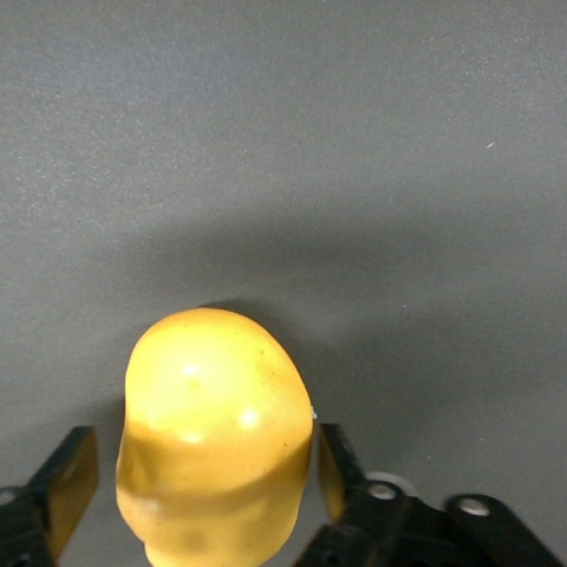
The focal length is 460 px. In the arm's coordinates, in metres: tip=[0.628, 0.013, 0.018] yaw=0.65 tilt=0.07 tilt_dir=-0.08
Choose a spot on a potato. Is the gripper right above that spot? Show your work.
Potato: pixel (214, 435)
Spot straight below the gripper: (208, 461)
Gap right in the image ≈ 0.003 m
Gap up in the image ≈ 0.025 m
Image right, in the arm's axes = (cos(yaw), sin(yaw)) = (cos(0.65), sin(0.65)) = (0.796, 0.605)
Image up, in the arm's axes = (-sin(yaw), cos(yaw)) = (-0.605, 0.796)
Move = gap right × image right + gap up × image up = 0.003 × (0.796, 0.605) + 0.025 × (-0.605, 0.796) = (-0.013, 0.022) m
Goal = tip + move = (0.628, 0.013) + (-0.013, 0.022) = (0.615, 0.035) m
Length of the move = √((-0.013)² + 0.022²) = 0.026 m
Lined up (within 0.02 m)? 0.026 ≥ 0.02, so no
